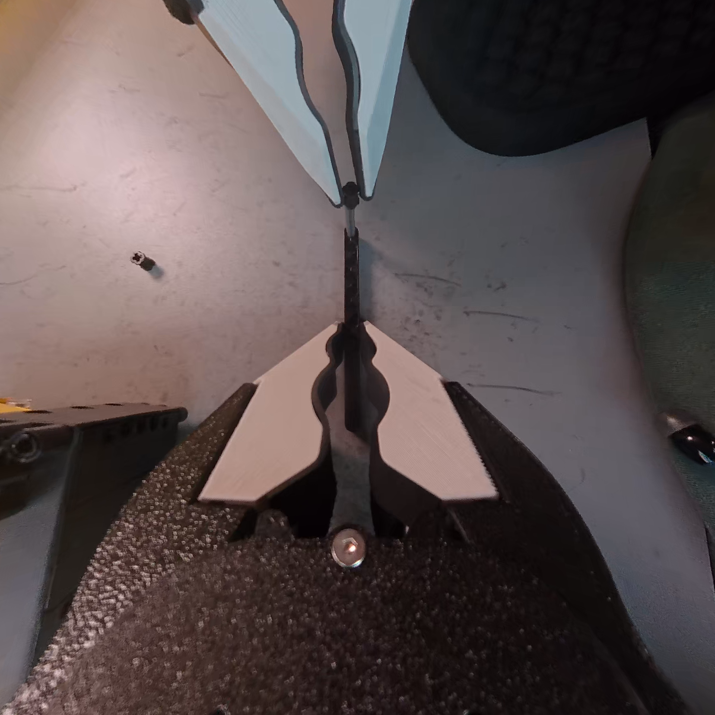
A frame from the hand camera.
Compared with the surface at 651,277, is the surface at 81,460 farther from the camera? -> no
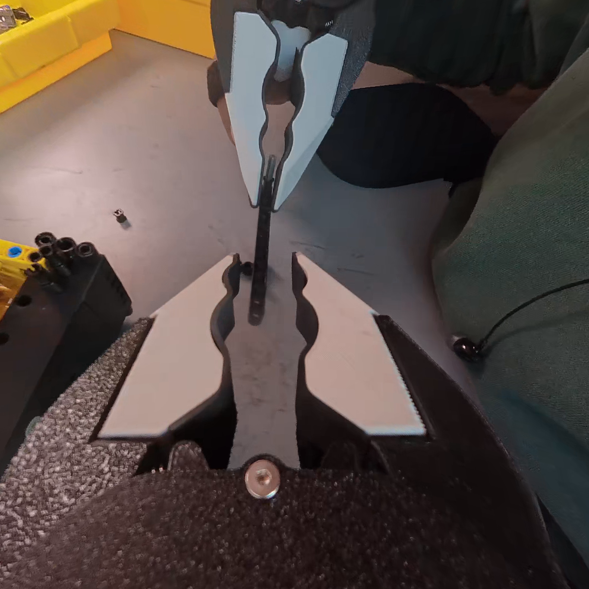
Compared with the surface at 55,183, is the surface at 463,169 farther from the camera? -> yes
